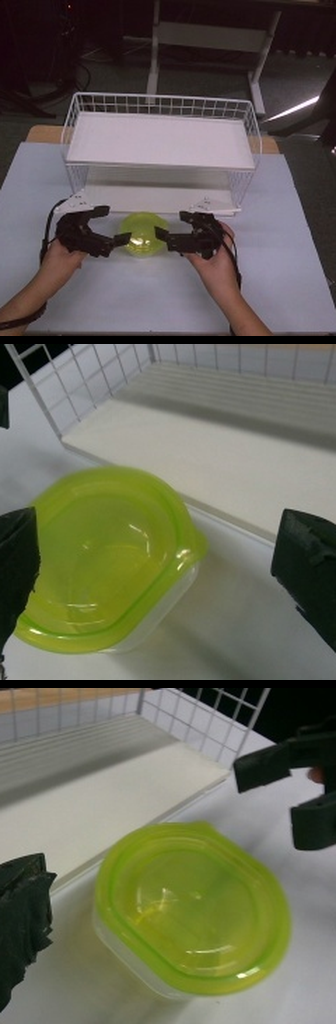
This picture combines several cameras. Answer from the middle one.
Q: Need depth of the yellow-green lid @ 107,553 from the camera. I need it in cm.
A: 17.7 centimetres
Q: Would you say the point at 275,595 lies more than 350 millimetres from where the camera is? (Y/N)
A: N
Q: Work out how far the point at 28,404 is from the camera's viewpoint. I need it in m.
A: 0.392 metres
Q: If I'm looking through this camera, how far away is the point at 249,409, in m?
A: 0.268 metres
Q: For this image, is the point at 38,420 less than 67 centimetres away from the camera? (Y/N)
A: Y
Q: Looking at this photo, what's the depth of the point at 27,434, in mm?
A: 344 millimetres
